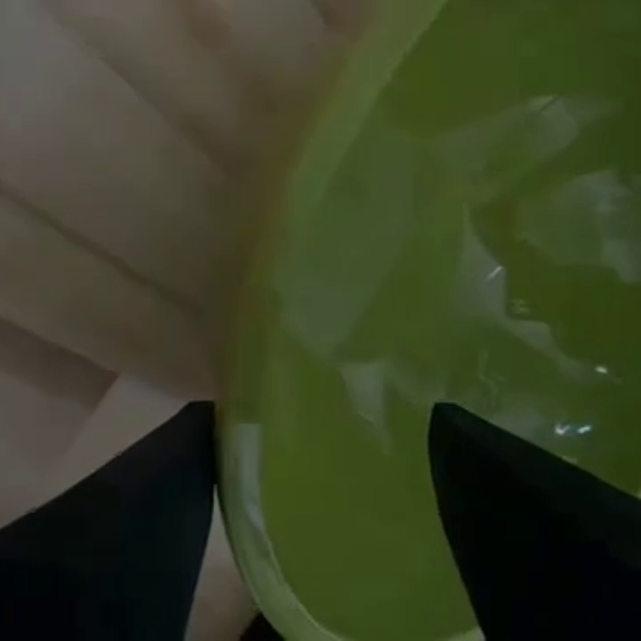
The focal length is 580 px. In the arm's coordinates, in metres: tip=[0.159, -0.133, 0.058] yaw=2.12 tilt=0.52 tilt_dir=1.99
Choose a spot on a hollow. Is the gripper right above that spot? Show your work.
Hollow: pixel (549, 234)
Spot straight below the gripper: (183, 299)
Error right in the picture ≈ 0.104 m
Error up in the picture ≈ 0.015 m
Picture right, in the arm's axes = (cos(yaw), sin(yaw)) = (cos(2.12), sin(2.12)) = (-0.522, 0.853)
Picture up, in the arm's axes = (-sin(yaw), cos(yaw)) = (-0.853, -0.522)
Move = error right · picture right + error up · picture up = 0.104 · (-0.522, 0.853) + 0.015 · (-0.853, -0.522) = (-0.067, 0.081) m
Target = tip + move = (0.159, -0.133) + (-0.067, 0.081) = (0.092, -0.052) m
Length of the move = √((-0.067)² + 0.081²) = 0.105 m
Lined up (within 0.02 m)? 0.105 ≥ 0.02, so no
